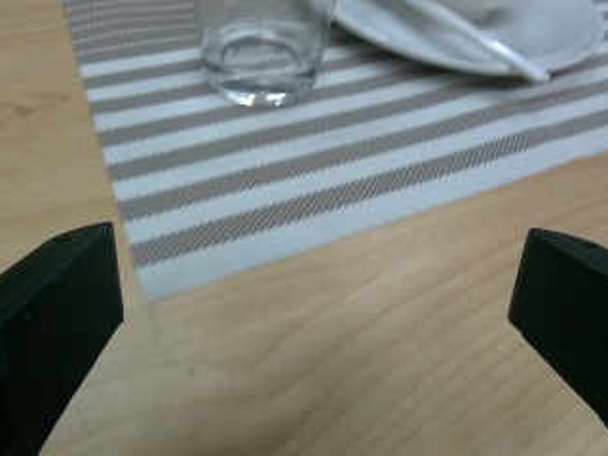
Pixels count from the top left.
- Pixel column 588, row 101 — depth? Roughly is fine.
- 253 millimetres
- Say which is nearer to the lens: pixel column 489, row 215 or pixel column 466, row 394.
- Pixel column 466, row 394
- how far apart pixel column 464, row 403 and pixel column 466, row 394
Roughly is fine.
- 3 millimetres
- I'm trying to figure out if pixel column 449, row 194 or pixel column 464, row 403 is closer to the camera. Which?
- Pixel column 464, row 403
